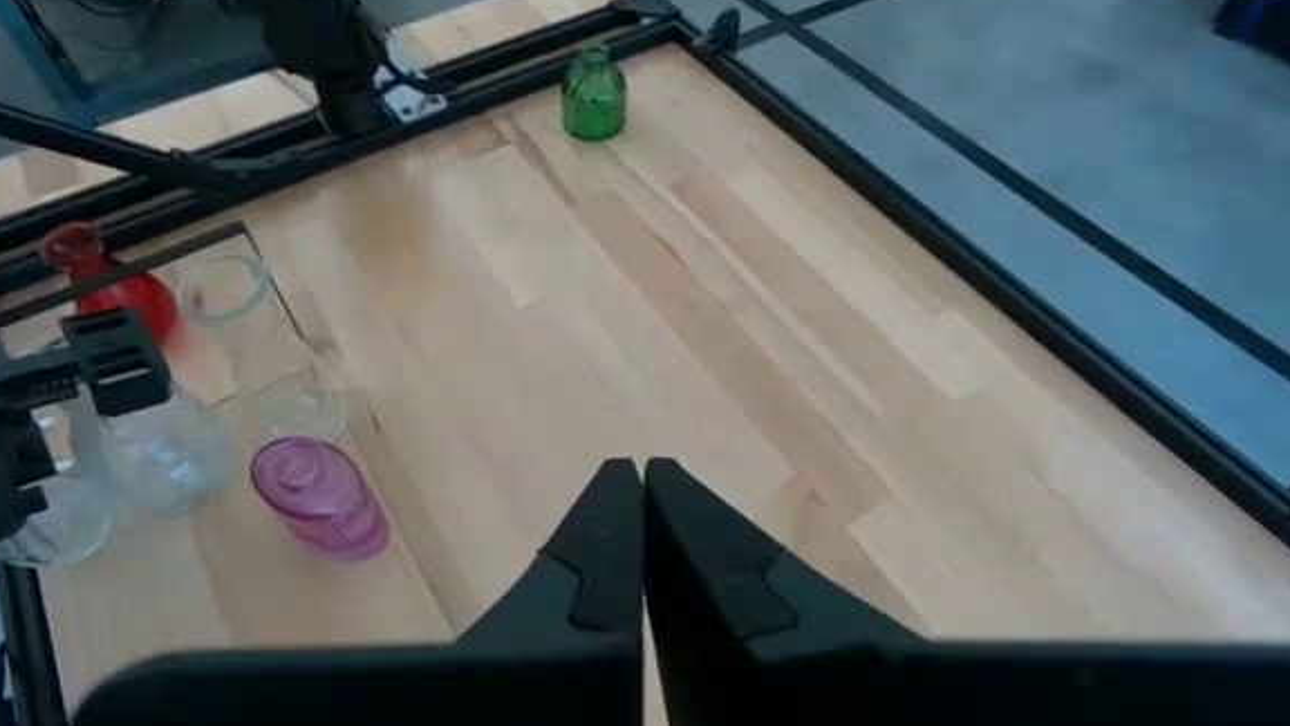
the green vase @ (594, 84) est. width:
61 mm.
